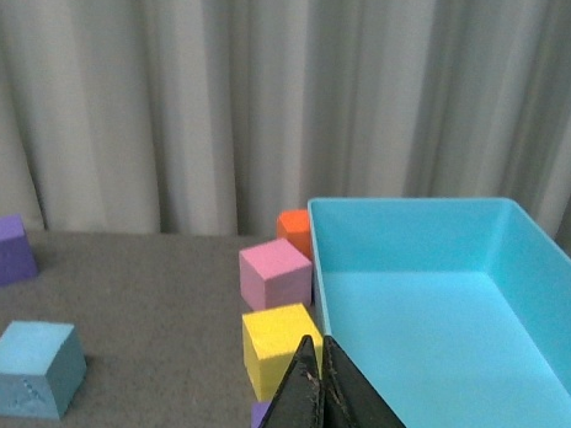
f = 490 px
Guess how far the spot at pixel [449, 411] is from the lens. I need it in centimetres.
43 centimetres

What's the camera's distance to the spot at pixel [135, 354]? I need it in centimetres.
48 centimetres

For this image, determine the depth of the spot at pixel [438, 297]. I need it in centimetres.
57 centimetres

